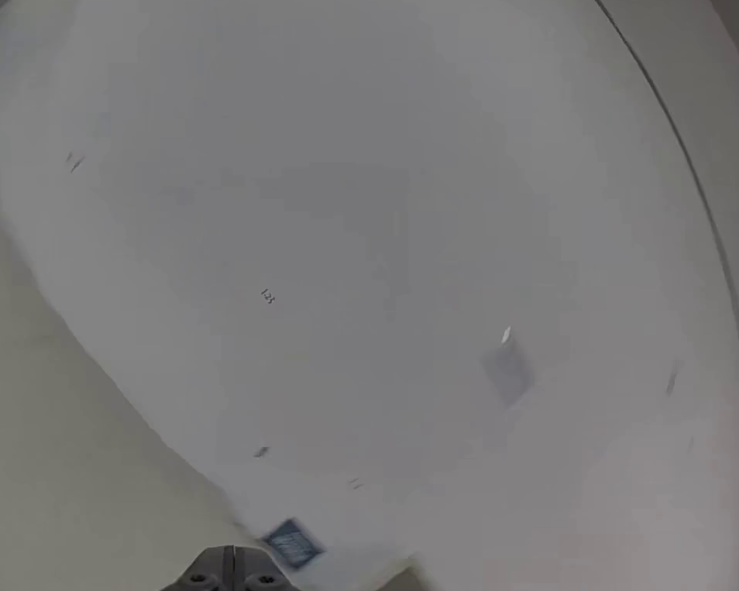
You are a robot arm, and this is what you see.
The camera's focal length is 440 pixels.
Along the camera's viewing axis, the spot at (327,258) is 48.7 inches out.
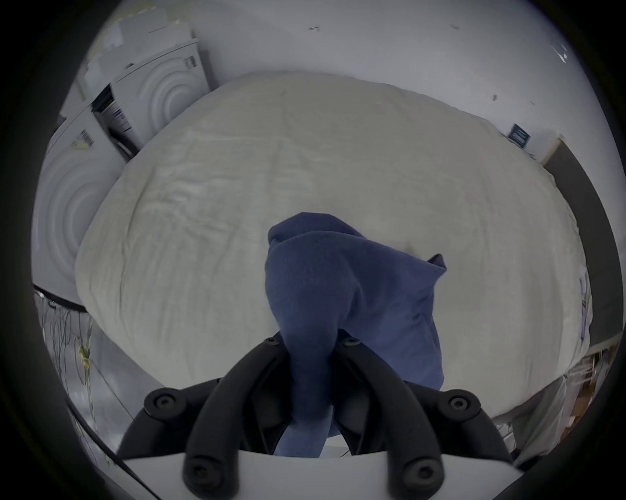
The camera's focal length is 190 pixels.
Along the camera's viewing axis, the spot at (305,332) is 3.7 inches out.
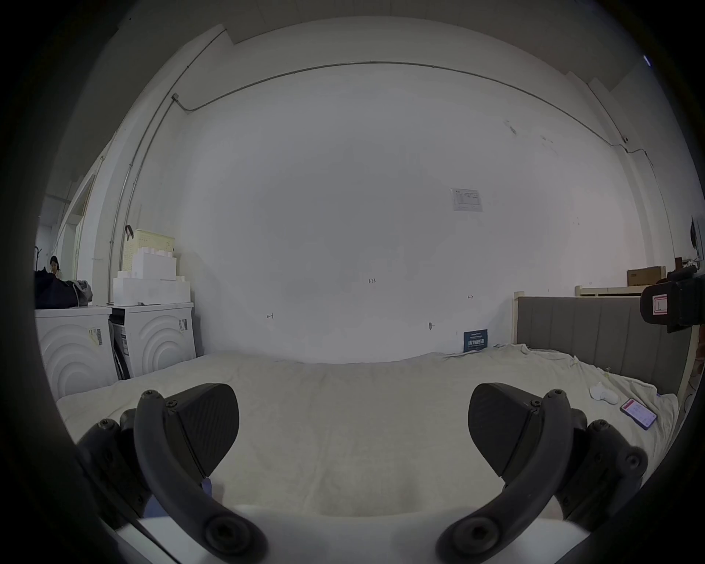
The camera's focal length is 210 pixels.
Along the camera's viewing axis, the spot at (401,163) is 48.3 inches out.
